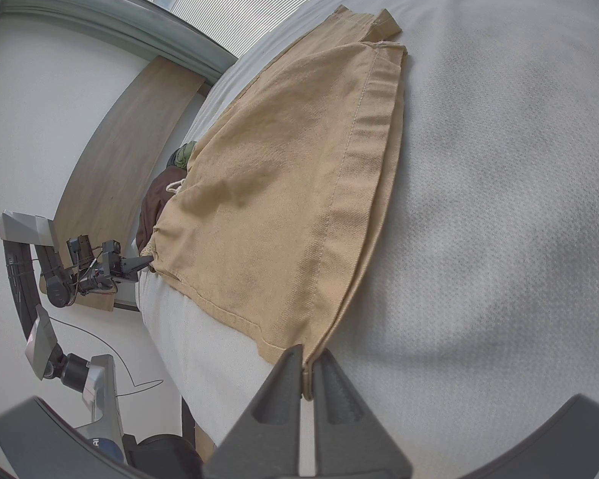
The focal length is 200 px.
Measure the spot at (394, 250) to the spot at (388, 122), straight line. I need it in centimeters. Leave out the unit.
6.9

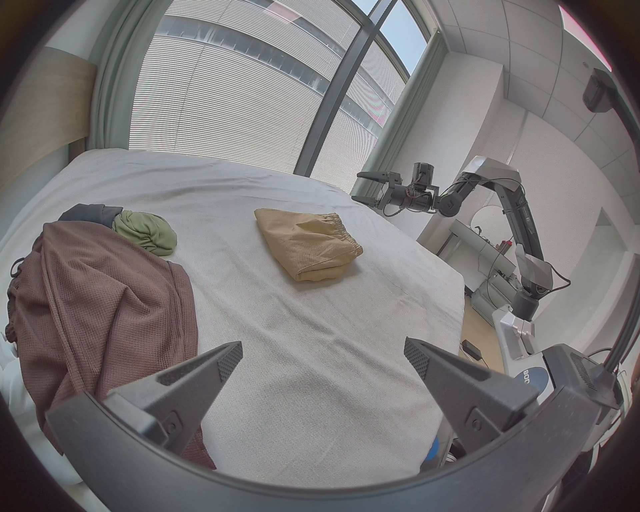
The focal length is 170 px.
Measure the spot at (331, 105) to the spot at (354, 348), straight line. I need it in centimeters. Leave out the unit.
167.2

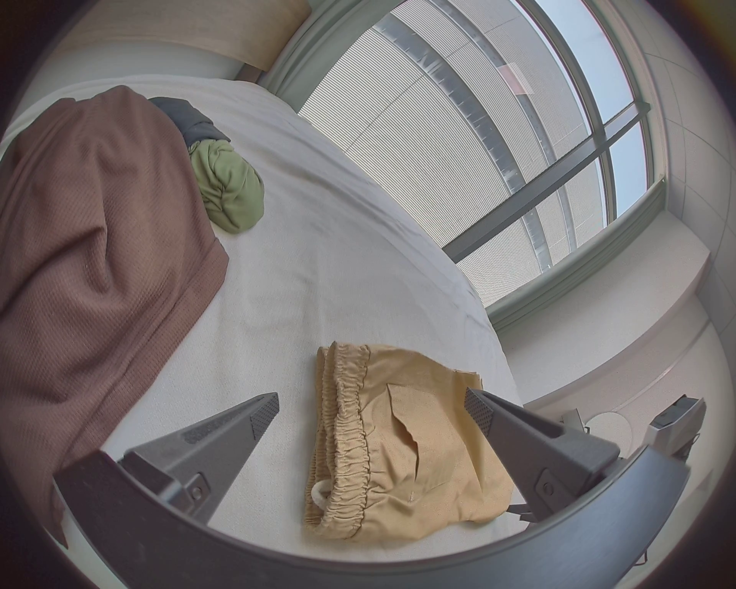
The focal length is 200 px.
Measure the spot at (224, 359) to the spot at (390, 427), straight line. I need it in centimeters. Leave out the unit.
14.7

